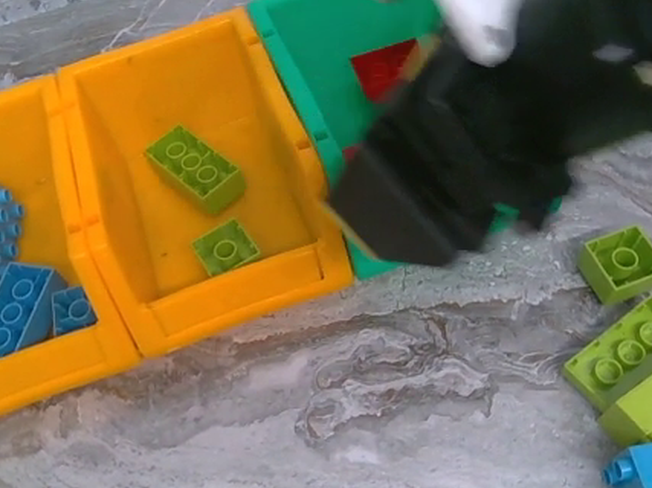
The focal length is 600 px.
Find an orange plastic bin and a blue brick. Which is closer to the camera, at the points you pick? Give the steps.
Orange plastic bin: at (202, 78), depth ≈ 38.3 cm
Blue brick: at (646, 478), depth ≈ 25.6 cm
Compare the depths: 25.6 < 38.3
Closer: blue brick
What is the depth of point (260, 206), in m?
0.38
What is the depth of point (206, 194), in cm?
37.7
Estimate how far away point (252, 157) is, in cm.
40.1
